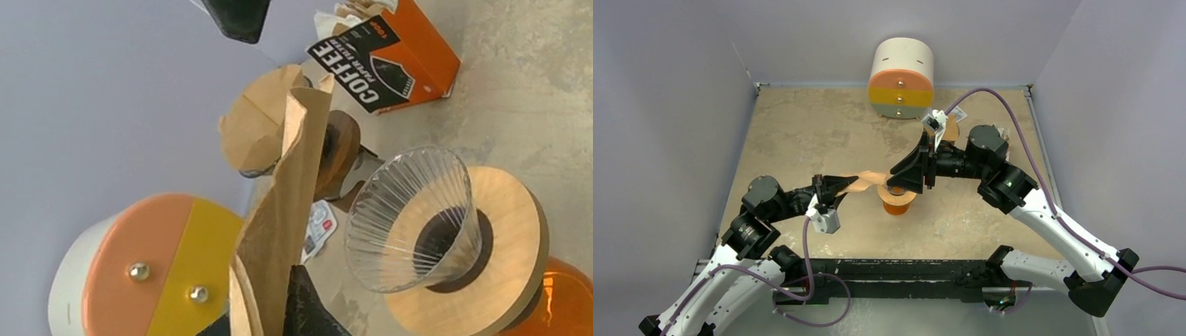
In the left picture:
distance from camera to the spot at pixel (x=538, y=264)? Report lengths in metres.
0.27

From the camera's viewpoint, is the spot at pixel (x=481, y=274) closer in than the orange coffee filter box at pixel (x=387, y=61)?
yes

Judging from the image, how far is the orange coffee filter box at pixel (x=387, y=61) from the dripper at pixel (x=411, y=218)? Report lengths in metres.
0.31

Tell me the distance from the camera to the dripper at pixel (x=411, y=218). Report lengths in metres.
0.35

Tell which is farther away: the spot at pixel (x=431, y=225) or the spot at pixel (x=73, y=91).
spot at pixel (x=73, y=91)

Estimate the distance from the camera to the spot at pixel (x=346, y=28). Report lengths in metres.
0.60

Give me the depth of the spot at pixel (x=386, y=315). Report lengths in metres.
0.53

Need depth of the spot at pixel (x=130, y=65) from the camera. Report lengths in metres.
0.85

